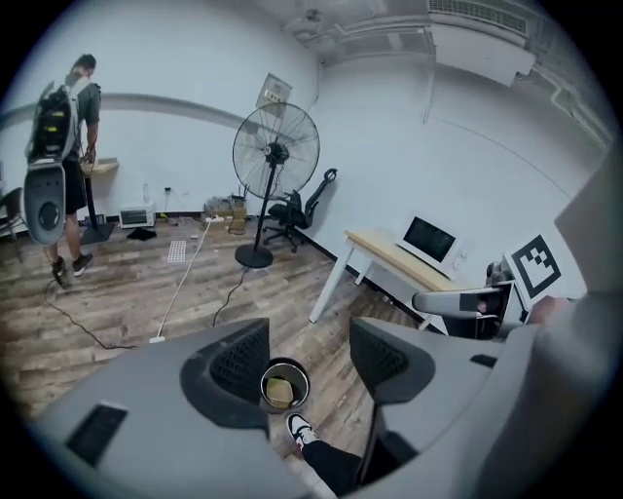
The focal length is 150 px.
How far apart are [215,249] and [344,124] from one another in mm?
2401

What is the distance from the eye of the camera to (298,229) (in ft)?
8.41

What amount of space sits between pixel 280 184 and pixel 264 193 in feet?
0.57

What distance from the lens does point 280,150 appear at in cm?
109.5

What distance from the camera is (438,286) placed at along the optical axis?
543 millimetres

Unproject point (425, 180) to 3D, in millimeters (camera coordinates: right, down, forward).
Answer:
(1250, -726, 1310)

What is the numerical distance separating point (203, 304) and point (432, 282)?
1.38m

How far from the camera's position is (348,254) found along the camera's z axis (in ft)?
2.76

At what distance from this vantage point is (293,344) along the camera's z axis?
890 millimetres

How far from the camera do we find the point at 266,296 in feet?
3.86

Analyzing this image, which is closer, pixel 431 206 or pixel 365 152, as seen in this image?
pixel 431 206

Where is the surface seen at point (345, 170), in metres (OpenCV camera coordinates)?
(0.467, -1.071, 1.902)

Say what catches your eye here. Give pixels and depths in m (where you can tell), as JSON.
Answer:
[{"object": "office chair", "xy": [297, 208]}, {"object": "standing fan", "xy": [277, 151], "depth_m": 1.089}]

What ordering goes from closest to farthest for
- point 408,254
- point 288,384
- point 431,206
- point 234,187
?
point 288,384
point 408,254
point 431,206
point 234,187

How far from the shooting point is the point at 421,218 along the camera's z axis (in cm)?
78.0

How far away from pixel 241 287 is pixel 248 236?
0.97 meters

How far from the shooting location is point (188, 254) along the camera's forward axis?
1.21 meters

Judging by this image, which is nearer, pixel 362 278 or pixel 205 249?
pixel 205 249
